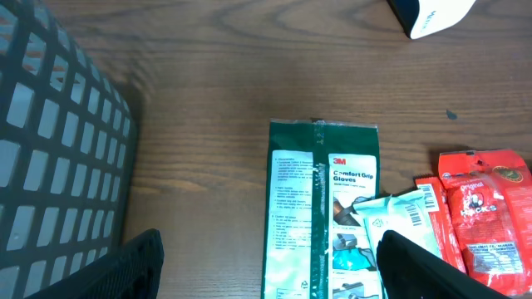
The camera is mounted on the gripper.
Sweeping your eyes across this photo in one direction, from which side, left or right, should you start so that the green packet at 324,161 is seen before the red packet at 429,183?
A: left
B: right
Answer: A: left
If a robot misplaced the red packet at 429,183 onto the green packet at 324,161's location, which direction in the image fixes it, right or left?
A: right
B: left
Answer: A: right
